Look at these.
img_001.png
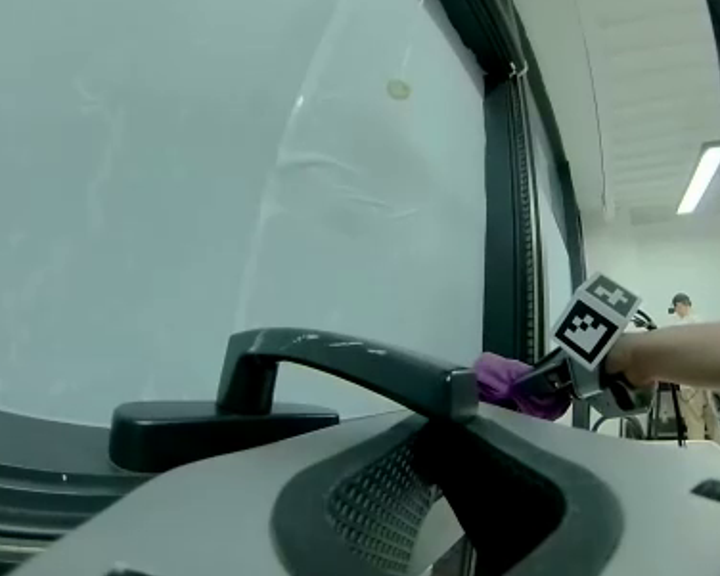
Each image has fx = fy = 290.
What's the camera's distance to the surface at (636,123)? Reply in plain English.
It's roughly 152.8 cm from the lens.
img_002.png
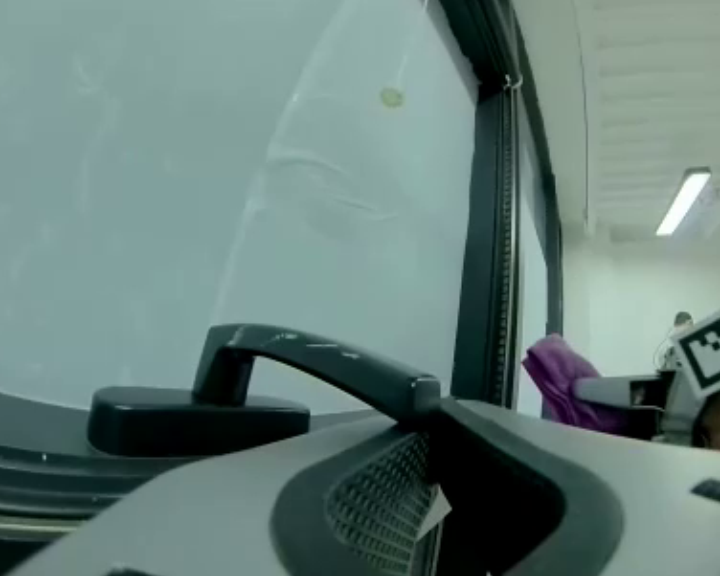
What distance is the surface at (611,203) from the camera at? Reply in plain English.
That's 239.2 cm.
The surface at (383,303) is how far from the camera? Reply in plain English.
Its depth is about 31.9 cm.
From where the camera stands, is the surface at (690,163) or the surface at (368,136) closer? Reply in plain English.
The nearer one is the surface at (368,136).
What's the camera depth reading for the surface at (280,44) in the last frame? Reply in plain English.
Somewhere near 20.4 cm.
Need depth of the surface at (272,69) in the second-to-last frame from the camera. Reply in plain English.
20.1 cm.
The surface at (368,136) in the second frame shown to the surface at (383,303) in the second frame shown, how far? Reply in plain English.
I get 18.6 cm.
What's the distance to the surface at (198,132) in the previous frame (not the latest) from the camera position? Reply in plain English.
I'd estimate 16.6 cm.
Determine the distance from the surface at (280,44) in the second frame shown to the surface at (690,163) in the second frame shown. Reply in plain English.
Just about 350.8 cm.
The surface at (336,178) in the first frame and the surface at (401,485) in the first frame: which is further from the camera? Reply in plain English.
The farther one is the surface at (336,178) in the first frame.
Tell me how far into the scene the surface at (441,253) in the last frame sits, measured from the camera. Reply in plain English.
The depth is 43.0 cm.
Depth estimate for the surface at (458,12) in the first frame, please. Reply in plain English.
Around 43.9 cm.
